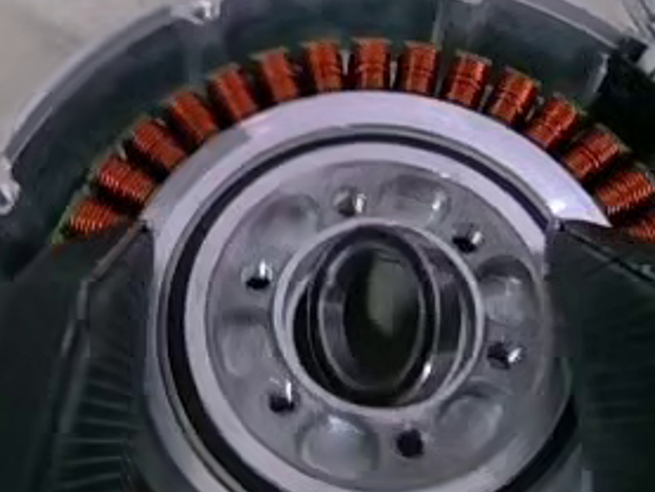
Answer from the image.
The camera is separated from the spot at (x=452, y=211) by 10.3 centimetres.
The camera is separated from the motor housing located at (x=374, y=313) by 9.8 centimetres.
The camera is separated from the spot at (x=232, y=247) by 9.9 centimetres.
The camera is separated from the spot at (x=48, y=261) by 9.6 centimetres.
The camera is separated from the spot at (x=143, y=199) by 10.1 centimetres.
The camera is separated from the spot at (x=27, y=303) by 8.7 centimetres.
